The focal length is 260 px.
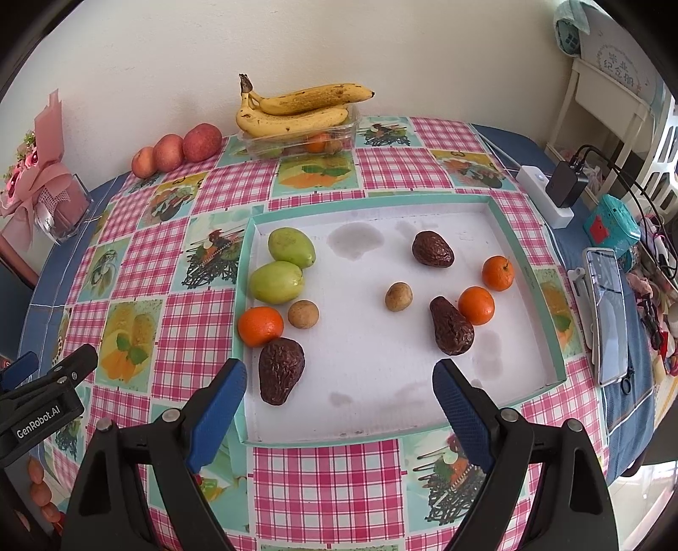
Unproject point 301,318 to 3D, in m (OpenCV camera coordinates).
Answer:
(-0.031, 0.024, 0.221)

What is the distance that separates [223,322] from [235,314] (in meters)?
0.04

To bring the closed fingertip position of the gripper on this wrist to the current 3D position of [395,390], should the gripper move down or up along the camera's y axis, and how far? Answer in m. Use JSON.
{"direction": "down", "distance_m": 0.047}

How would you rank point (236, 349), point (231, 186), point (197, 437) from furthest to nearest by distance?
point (231, 186) → point (236, 349) → point (197, 437)

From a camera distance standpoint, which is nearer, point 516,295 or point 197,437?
point 197,437

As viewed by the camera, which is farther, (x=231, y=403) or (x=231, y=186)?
(x=231, y=186)

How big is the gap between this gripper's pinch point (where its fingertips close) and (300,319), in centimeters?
9.9

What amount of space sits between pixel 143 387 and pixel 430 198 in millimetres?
391

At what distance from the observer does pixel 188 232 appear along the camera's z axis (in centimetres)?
31.4

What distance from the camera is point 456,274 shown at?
254 millimetres

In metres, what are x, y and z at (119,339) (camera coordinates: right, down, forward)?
(-0.281, 0.062, 0.243)

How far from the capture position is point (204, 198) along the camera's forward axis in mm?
340

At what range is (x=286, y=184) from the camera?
1.085ft

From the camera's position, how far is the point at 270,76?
0.36 metres

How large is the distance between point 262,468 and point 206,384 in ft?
0.32

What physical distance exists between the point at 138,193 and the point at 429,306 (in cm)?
55.5

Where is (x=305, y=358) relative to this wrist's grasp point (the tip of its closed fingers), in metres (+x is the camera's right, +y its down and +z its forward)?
(-0.030, 0.023, 0.095)

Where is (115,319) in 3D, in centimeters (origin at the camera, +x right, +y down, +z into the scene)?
(-30.2, 3.8, 25.7)

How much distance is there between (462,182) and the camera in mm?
314

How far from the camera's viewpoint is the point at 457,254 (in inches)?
10.40

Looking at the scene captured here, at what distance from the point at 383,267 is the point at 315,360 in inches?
4.53

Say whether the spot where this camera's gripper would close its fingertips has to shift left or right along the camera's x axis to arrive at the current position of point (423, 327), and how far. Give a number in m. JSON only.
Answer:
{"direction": "right", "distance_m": 0.077}

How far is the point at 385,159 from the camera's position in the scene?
0.35m

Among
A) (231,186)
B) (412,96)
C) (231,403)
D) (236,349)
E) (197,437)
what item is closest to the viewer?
(197,437)

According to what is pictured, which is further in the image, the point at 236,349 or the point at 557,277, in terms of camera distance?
the point at 557,277

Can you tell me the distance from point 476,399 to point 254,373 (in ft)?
0.64

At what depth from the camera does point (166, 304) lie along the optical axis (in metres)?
0.26
